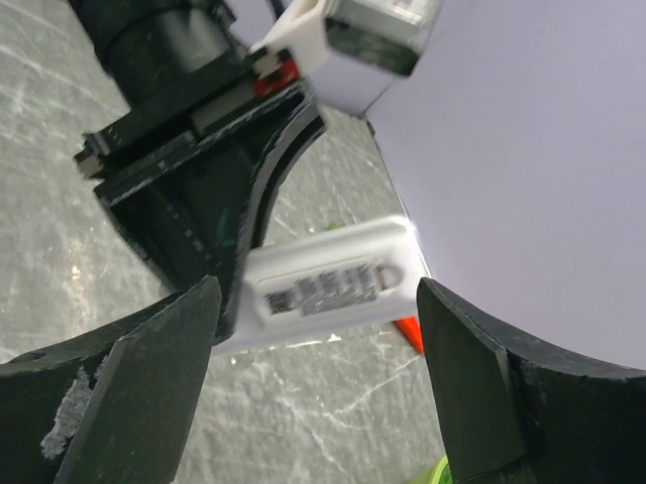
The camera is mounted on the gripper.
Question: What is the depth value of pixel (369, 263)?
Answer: 17.8 centimeters

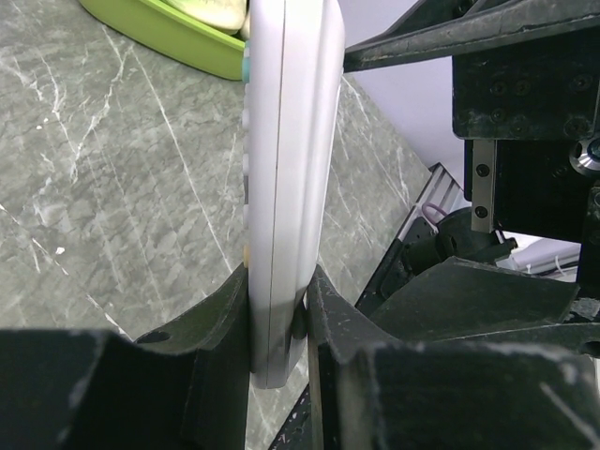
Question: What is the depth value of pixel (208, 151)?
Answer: 43.4 centimeters

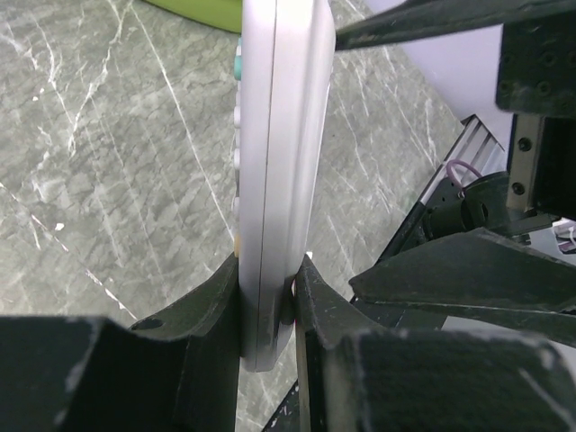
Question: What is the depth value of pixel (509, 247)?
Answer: 14.3 centimeters

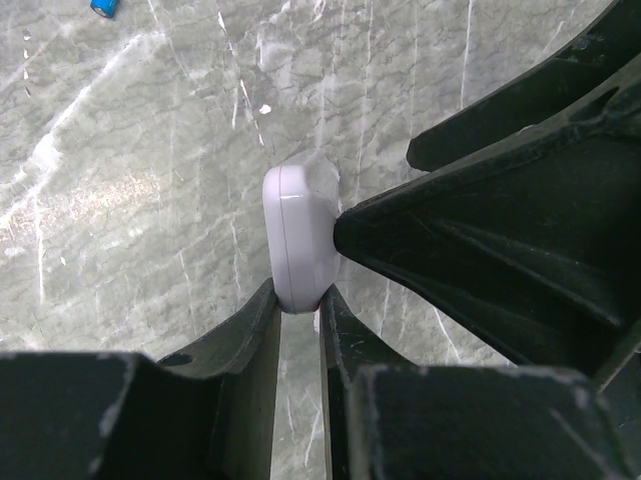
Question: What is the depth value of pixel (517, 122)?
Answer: 16.1 centimeters

